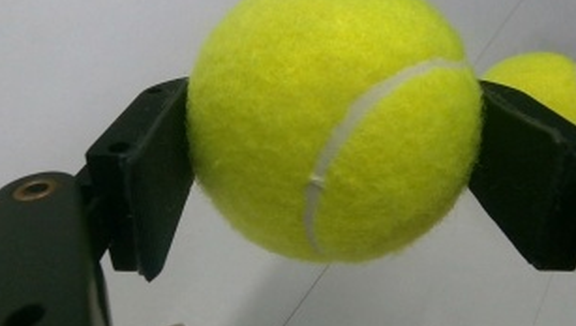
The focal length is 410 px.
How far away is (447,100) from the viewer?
0.266ft

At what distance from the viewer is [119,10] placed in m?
0.27

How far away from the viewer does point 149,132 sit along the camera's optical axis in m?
0.08

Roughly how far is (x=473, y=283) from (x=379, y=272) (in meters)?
0.05

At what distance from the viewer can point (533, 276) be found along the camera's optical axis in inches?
7.96

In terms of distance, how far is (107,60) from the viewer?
24.9 cm

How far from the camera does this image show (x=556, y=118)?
0.08m

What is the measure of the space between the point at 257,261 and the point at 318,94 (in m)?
0.13

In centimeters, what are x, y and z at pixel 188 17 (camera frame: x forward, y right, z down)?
(27.7, -6.8, -10.0)

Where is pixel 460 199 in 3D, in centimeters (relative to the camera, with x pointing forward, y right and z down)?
(22.2, 9.5, 2.0)

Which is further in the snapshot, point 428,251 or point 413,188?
point 428,251

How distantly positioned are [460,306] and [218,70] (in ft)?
0.55

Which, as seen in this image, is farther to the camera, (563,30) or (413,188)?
(563,30)

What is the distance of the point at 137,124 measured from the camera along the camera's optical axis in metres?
0.08

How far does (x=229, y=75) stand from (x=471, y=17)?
29.1 cm

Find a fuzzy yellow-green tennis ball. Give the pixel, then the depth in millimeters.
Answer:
(331, 115), 77 millimeters

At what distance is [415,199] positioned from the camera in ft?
0.27

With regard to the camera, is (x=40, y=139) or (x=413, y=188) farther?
(x=40, y=139)
